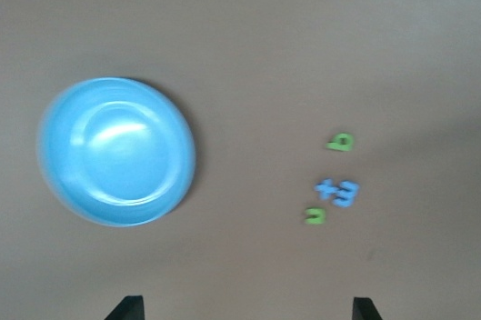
1. On which side of the gripper does the blue plate at (116, 147) appear in the picture, right or left?
left
2. To bring the blue plate at (116, 147) to the blue plus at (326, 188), is the motion to the right or to the left in the image?
right
3. Would the gripper's fingertips be past the blue plus after a 80 centimeters push forward? (yes/no)
yes
